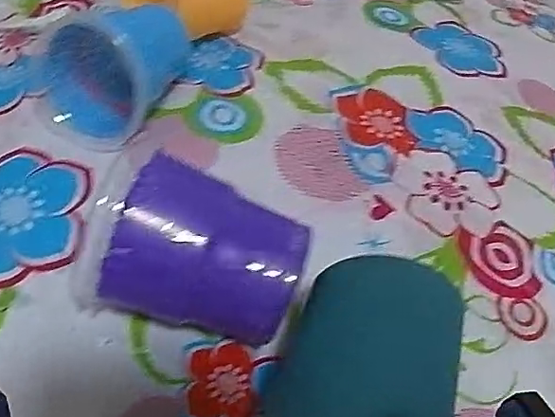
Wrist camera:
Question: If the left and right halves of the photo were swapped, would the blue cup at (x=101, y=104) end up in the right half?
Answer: yes

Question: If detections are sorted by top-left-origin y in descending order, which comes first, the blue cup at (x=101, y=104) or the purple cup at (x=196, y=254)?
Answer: the purple cup

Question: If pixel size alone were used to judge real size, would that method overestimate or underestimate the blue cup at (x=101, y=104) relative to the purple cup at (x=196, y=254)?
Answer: underestimate

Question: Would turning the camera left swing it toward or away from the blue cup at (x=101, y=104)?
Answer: toward

